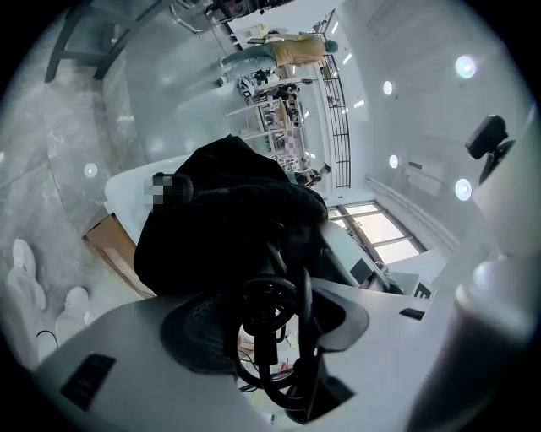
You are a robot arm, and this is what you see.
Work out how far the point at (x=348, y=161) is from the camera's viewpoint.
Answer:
The point at (x=348, y=161) sits 16.8 feet from the camera.
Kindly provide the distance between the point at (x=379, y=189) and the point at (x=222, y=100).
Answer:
The distance of the point at (x=379, y=189) from the point at (x=222, y=100) is about 21.2 feet.
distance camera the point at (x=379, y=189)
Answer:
The estimated depth of the point at (x=379, y=189) from the camera is 15.1 feet.
